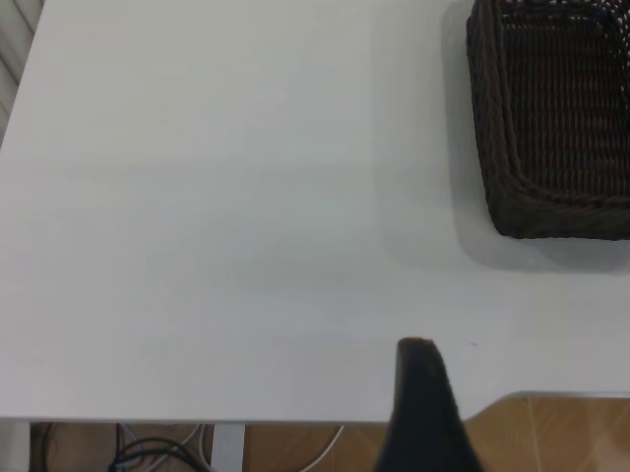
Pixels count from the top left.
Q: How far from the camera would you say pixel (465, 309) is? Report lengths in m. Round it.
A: 0.49 meters.
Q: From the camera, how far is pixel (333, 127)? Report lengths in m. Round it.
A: 0.56 meters.
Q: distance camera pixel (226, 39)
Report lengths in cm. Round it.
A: 60 centimeters.
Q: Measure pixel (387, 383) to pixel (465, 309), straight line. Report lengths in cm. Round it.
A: 9 centimeters.
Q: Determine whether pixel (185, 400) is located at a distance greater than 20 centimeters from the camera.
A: Yep.
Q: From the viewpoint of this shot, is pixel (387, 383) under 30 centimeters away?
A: Nope.
